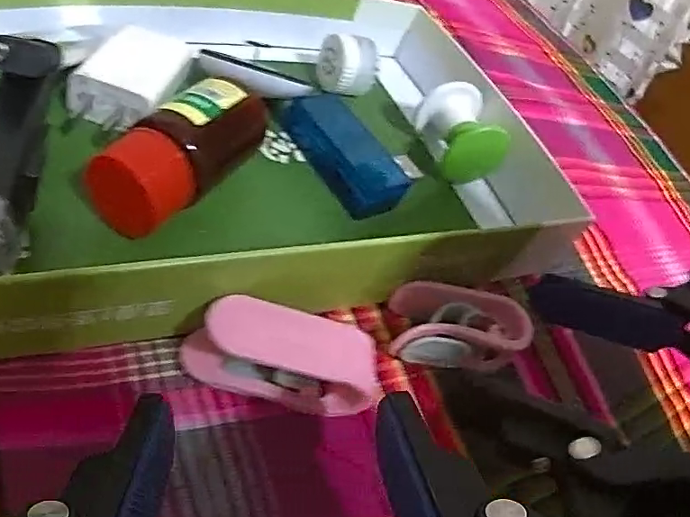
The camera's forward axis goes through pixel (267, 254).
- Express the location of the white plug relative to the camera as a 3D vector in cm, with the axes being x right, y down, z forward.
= (-4.6, -6.2, 17.7)
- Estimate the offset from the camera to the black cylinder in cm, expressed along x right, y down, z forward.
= (-7.0, -5.9, 14.1)
